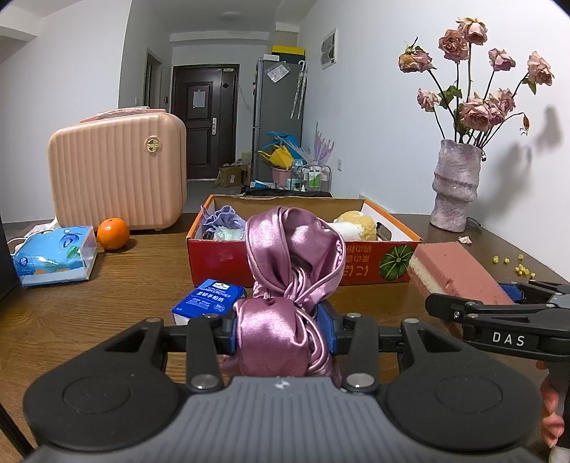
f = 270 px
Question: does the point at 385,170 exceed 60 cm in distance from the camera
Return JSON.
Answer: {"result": true}

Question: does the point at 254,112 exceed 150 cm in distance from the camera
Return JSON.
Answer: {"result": true}

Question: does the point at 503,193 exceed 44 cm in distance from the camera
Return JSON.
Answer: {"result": true}

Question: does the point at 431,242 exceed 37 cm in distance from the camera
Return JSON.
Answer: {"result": true}

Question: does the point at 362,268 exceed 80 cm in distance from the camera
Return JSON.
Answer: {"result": false}

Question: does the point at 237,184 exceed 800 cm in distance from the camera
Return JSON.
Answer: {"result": false}

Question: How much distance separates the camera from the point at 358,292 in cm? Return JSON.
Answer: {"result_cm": 35.0}

